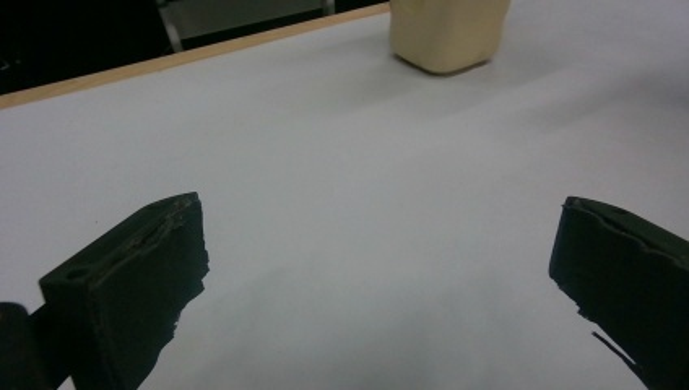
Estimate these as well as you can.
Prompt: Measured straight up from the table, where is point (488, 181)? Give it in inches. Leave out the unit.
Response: 0.0

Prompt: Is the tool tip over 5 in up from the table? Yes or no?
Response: No

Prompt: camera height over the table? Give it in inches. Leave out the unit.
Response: 5.6

